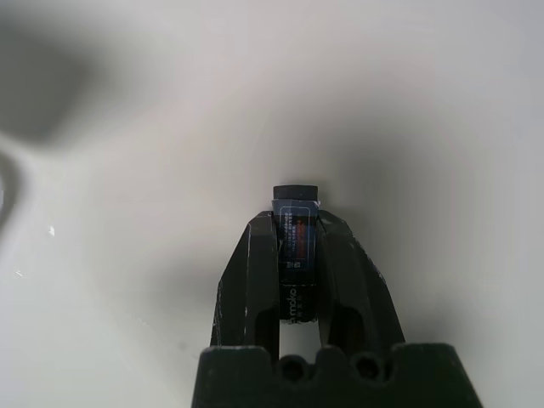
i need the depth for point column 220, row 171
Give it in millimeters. 131 millimeters
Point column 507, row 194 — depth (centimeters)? 14.0 centimeters
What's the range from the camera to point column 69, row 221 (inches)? 5.0 inches
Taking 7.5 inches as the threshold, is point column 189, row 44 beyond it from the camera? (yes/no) No
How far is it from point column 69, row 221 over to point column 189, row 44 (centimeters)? 8.3 centimeters
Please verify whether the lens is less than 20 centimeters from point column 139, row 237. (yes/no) Yes
